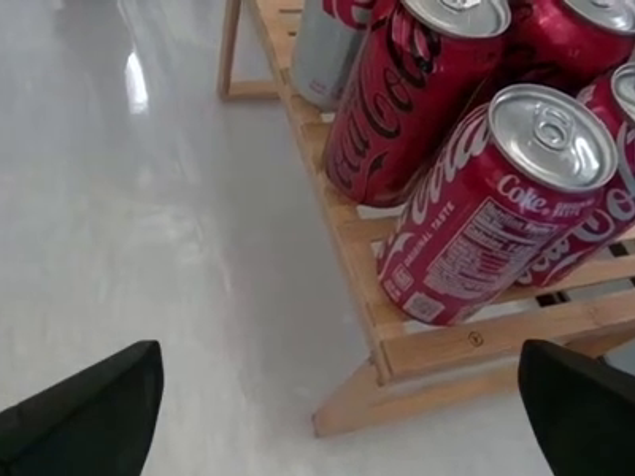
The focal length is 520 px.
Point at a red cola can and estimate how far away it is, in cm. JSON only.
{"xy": [508, 191], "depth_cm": 19.6}
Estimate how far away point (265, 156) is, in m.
0.558
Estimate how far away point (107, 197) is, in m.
0.494
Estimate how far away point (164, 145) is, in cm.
53.8
